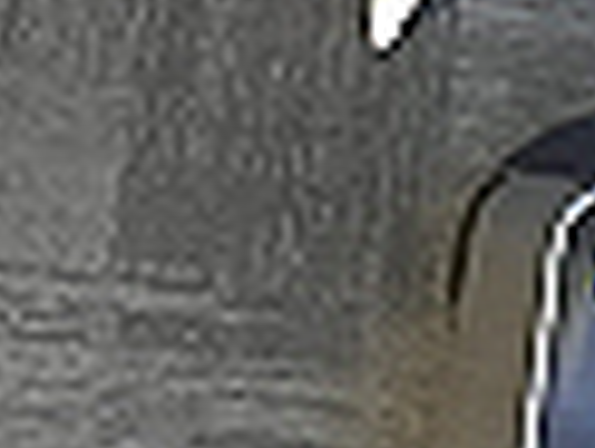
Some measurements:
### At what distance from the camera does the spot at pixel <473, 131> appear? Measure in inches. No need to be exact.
about 31 inches

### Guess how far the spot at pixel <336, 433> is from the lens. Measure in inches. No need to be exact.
about 30 inches

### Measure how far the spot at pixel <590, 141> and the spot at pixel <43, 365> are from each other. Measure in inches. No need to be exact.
about 20 inches

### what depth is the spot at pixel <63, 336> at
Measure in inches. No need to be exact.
about 29 inches

